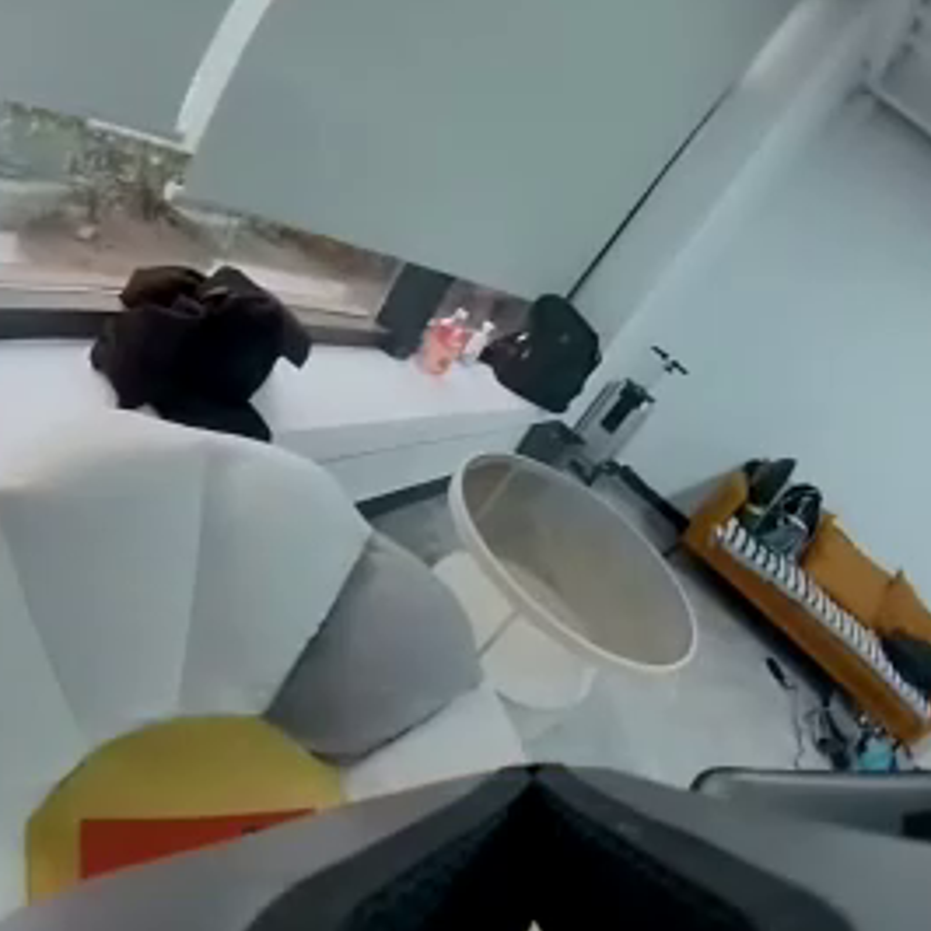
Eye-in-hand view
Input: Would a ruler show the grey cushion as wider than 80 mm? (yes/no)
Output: Yes.
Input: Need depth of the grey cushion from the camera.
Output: About 685 mm.
